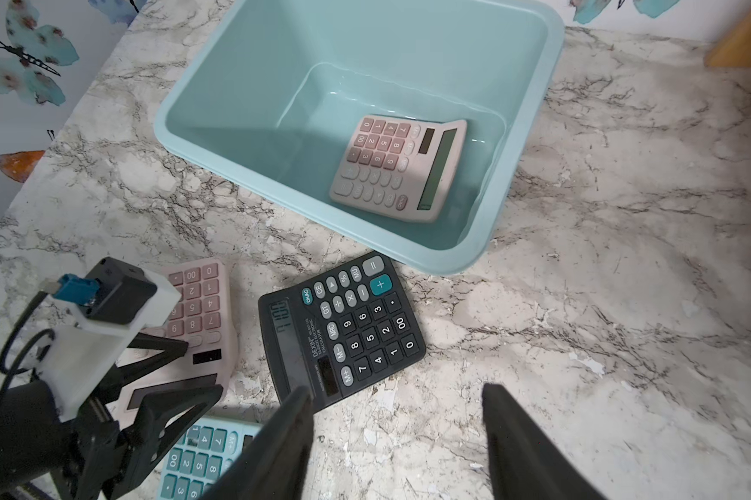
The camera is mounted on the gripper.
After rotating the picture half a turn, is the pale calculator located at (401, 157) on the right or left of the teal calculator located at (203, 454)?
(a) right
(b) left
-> b
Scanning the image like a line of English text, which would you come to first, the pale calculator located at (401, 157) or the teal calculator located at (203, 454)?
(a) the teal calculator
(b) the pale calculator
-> a
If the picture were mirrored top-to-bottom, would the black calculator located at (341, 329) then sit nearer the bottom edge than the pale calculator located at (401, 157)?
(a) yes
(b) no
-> b
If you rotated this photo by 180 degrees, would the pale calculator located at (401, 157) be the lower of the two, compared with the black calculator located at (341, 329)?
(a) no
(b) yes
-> b
